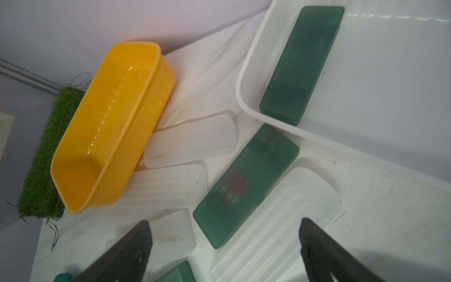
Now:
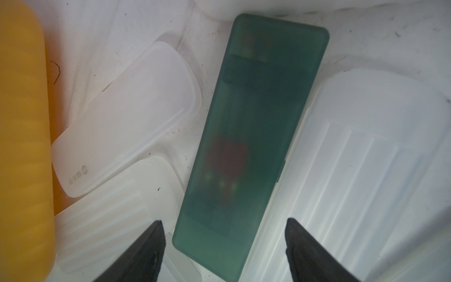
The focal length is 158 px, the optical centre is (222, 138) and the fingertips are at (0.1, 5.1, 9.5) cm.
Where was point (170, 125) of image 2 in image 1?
[216, 154]
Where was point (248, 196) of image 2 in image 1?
[240, 205]
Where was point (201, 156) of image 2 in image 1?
[224, 176]
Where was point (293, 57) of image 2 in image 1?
[283, 151]
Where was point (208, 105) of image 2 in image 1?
[238, 153]
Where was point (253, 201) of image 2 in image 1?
[242, 210]
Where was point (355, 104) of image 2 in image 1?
[305, 184]
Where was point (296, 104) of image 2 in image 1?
[277, 172]
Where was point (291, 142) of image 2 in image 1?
[269, 188]
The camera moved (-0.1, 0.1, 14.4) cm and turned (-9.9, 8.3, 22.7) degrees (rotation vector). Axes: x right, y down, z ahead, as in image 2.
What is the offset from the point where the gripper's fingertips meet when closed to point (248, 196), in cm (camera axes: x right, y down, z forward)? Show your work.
Match in image 1: (240, 205)
Lens distortion: small, but non-square pixels can throw off triangulation
Estimated depth ≈ 13.3 cm
Right of the camera ≈ 2.2 cm
Down from the camera ≈ 4.6 cm
From the fingertips = (right, down, depth) - fingertips = (2.2, 4.6, 13.3) - (0.1, 5.1, 9.5) = (2.1, -0.5, 3.8) cm
Would the fingertips close on that exact spot? no
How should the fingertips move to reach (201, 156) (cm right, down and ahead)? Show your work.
Match in image 1: (224, 176)
Lens distortion: small, but non-square pixels can throw off triangulation
Estimated depth ≈ 14.3 cm
Right of the camera = (x - centre x) * depth / focal length = (201 - 222) * 14.3 / 158 = -1.9 cm
Down from the camera = (y - centre y) * depth / focal length = (156 - 138) * 14.3 / 158 = 1.6 cm
From the fingertips = (right, down, depth) - fingertips = (-1.9, 1.6, 14.3) - (0.1, 5.1, 9.5) = (-2.0, -3.5, 4.8) cm
Would the fingertips close on that exact spot? no
